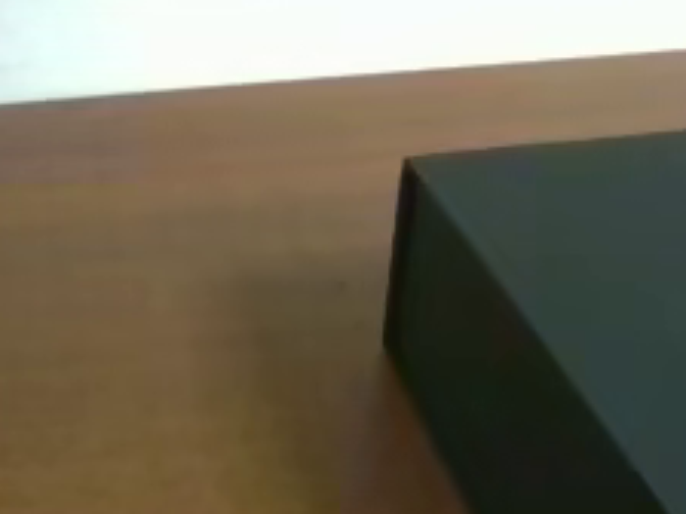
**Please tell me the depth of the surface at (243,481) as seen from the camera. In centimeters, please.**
33.7 cm

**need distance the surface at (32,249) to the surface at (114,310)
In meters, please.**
0.067 m

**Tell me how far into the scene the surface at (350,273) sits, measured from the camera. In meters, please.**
0.451 m

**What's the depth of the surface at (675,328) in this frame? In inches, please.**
11.4 in

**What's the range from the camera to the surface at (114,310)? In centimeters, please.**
41.7 cm

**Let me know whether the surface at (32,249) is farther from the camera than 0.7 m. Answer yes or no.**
No

